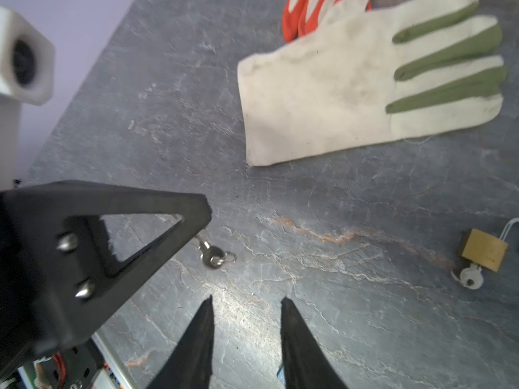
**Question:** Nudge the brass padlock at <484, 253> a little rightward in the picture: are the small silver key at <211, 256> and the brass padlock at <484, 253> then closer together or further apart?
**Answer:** Further apart

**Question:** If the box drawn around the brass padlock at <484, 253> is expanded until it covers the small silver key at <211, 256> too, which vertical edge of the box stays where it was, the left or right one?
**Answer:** Right

